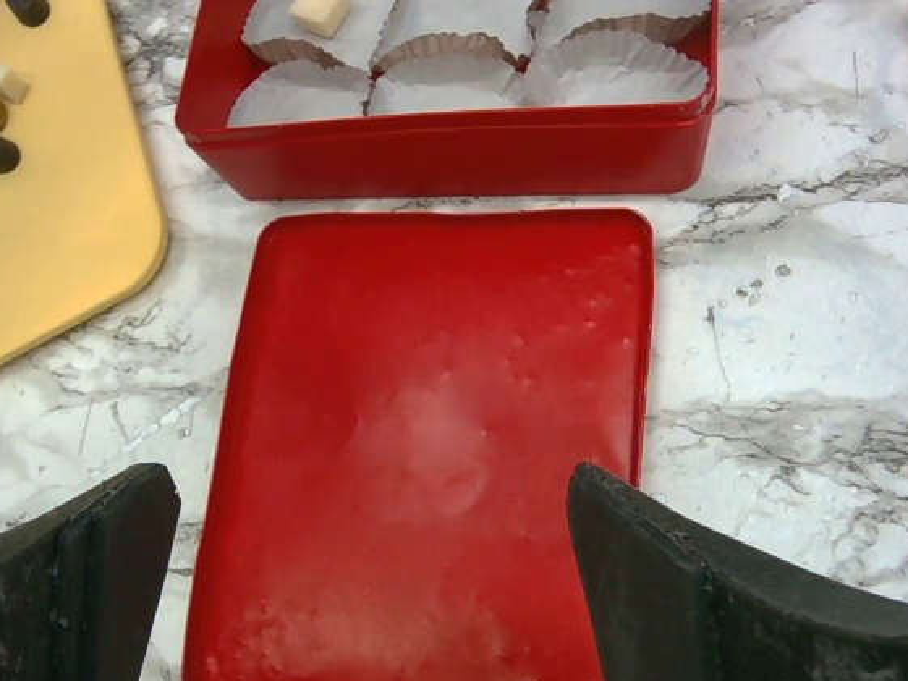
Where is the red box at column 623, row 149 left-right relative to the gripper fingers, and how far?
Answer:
right 10.4 cm
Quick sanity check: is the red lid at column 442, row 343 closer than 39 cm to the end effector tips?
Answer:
yes
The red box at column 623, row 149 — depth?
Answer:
around 29.6 cm
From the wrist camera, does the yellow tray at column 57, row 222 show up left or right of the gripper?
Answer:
left
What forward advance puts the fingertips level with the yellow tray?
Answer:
around 28.2 cm
